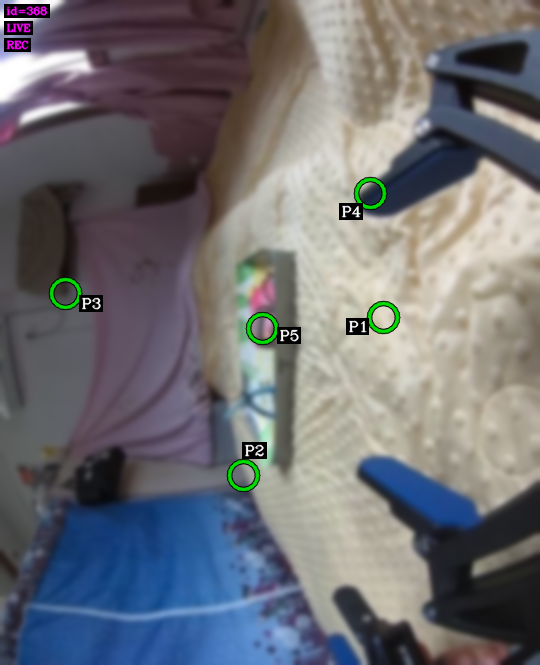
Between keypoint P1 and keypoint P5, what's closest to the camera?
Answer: keypoint P1
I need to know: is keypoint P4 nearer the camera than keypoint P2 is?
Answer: yes
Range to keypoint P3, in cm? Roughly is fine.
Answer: 165 cm
